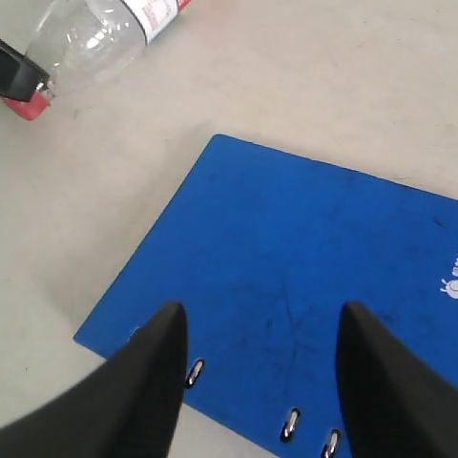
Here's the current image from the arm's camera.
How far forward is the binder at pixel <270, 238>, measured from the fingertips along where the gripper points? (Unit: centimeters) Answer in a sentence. Counting only the direction the gripper points, the binder at pixel <270, 238> is ahead of the jaw tips by 14.0 cm.
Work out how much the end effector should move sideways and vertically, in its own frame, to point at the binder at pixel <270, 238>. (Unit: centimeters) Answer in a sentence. The gripper should go 0.5 cm to the right and 3.6 cm down.
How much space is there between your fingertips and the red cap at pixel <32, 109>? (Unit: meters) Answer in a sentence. Distance from the claw tips to the red cap at pixel <32, 109> is estimated at 0.327 m.
